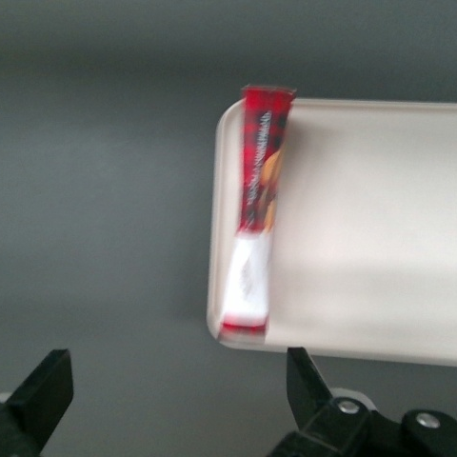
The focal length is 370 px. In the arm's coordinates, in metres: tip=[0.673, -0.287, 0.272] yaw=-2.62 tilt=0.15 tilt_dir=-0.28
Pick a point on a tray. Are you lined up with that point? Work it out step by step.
Tray: pixel (387, 257)
Going straight down, the gripper lands at: (215, 266)
Offset right in the image: about 0.186 m
Offset up in the image: about 0.010 m
Image right, in the arm's axes = (cos(yaw), sin(yaw)) = (cos(-2.62), sin(-2.62)) = (-0.867, -0.498)
Image up, in the arm's axes = (-sin(yaw), cos(yaw)) = (0.498, -0.867)
Move = offset right * image right + offset up * image up = 0.186 * (-0.867, -0.498) + 0.010 * (0.498, -0.867) = (-0.156, -0.101) m
Goal = tip + move = (0.673, -0.287) + (-0.156, -0.101) = (0.517, -0.388) m
Distance to move = sqrt((-0.156)^2 + (-0.101)^2) = 0.186 m
Lined up (within 0.02 m)? 0.186 >= 0.02, so no
